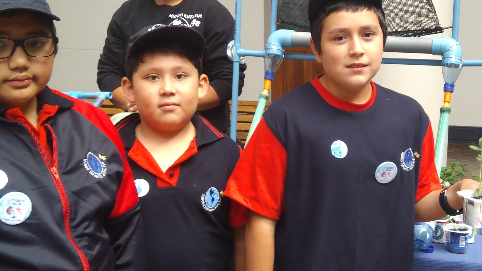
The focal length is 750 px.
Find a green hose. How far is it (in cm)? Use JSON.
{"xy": [442, 136], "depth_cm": 174.6}
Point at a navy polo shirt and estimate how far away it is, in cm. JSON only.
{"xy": [341, 214], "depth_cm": 135.0}
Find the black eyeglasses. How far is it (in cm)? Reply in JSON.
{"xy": [11, 44], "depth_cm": 119.7}
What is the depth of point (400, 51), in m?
1.824
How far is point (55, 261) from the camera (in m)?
1.196
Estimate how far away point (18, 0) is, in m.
1.178
